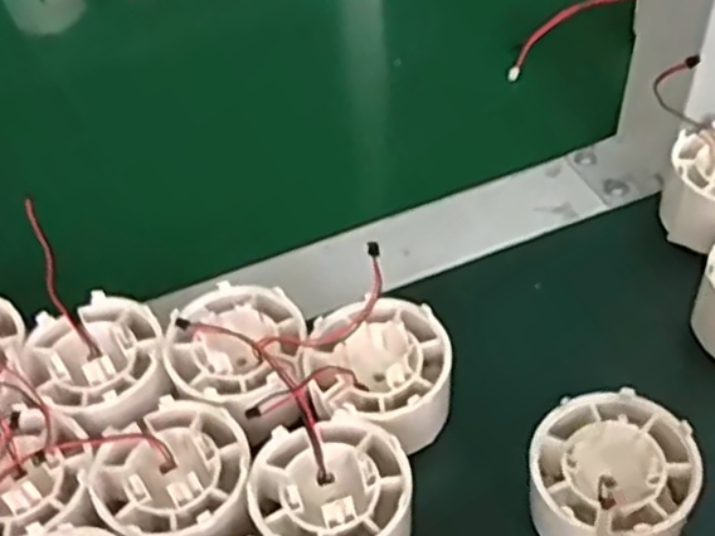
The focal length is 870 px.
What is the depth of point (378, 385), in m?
0.299
